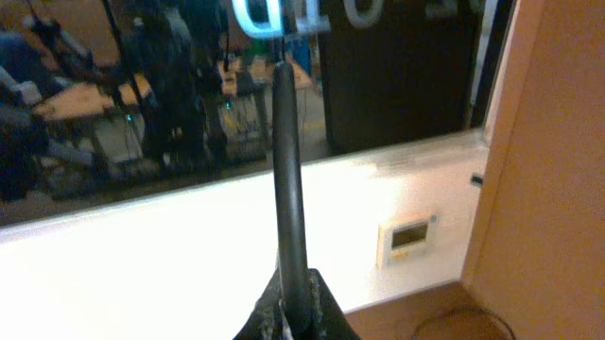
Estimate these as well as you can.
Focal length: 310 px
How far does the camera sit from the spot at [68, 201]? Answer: 49.2 centimeters
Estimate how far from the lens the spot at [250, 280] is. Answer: 59.2 centimeters
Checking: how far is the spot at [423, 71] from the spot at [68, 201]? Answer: 62.7 centimeters
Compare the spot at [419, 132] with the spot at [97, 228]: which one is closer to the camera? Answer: The spot at [97, 228]
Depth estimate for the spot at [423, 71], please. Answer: 52.1 centimeters
